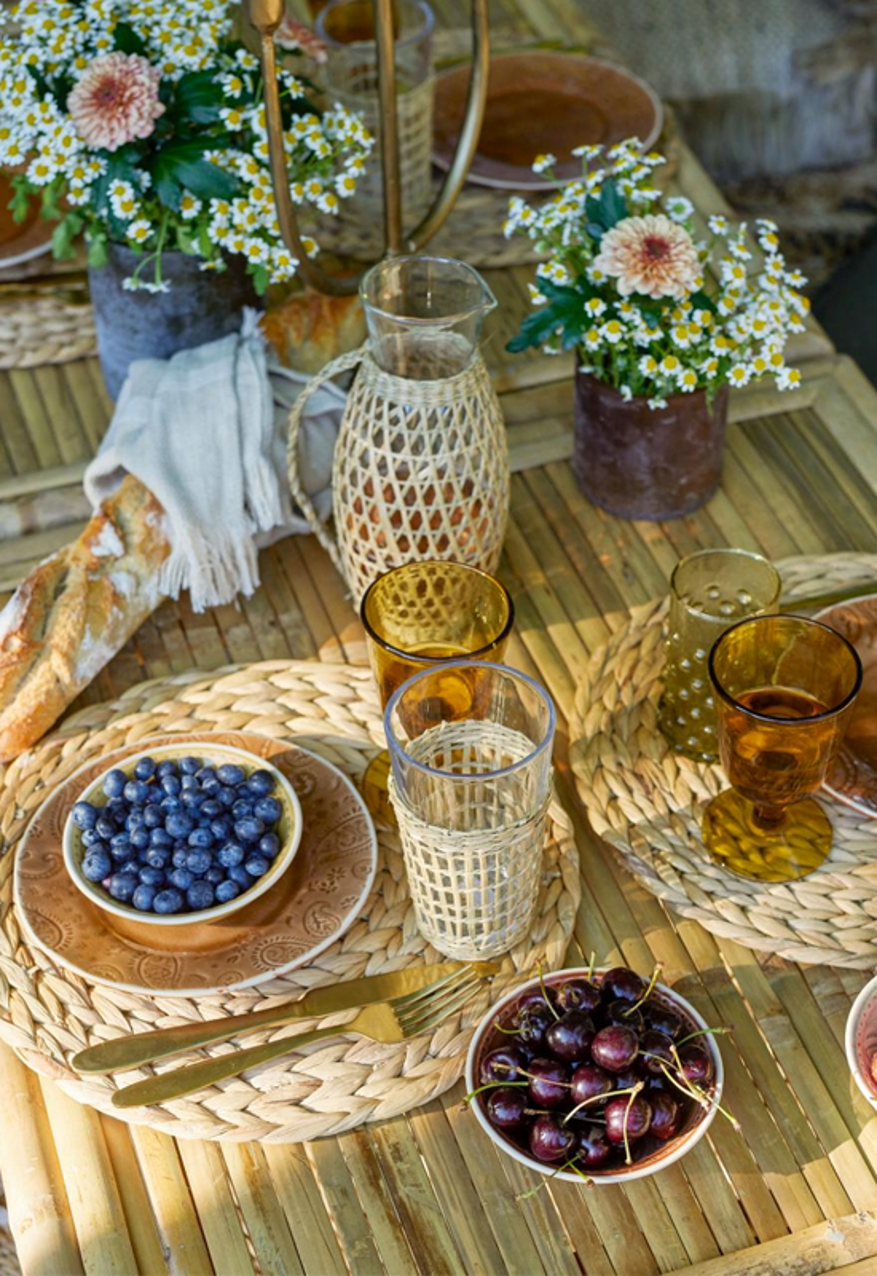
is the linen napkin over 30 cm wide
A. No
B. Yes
A. No
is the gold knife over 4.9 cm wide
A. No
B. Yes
A. No
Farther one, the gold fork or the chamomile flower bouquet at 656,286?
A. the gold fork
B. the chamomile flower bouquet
B. the chamomile flower bouquet
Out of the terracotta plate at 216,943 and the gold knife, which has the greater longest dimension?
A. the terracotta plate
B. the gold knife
B. the gold knife
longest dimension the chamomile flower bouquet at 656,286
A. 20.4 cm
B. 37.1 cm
A. 20.4 cm
